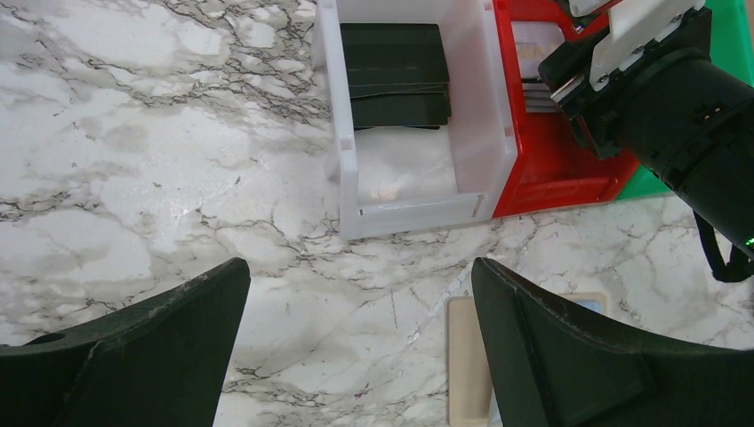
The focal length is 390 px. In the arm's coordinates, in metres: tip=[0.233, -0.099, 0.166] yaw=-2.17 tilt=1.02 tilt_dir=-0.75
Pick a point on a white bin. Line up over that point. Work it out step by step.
White bin: at (422, 178)
Where the gripper would land: (322, 267)
Gap right in the image ~ 0.081 m
Gap up in the image ~ 0.073 m
Image right, in the arm's axes = (cos(yaw), sin(yaw)) = (cos(-2.17), sin(-2.17)) = (-0.564, -0.826)
Image up, in the arm's axes = (-sin(yaw), cos(yaw)) = (0.826, -0.564)
Move = gap right * image right + gap up * image up = 0.081 * (-0.564, -0.826) + 0.073 * (0.826, -0.564) = (0.015, -0.108) m
Target = tip + move = (0.233, -0.099) + (0.015, -0.108) = (0.248, -0.207) m
Distance to move = sqrt(0.015**2 + (-0.108)**2) = 0.109 m
Lined up before the move (within 0.02 m)? 0.109 >= 0.02, so no
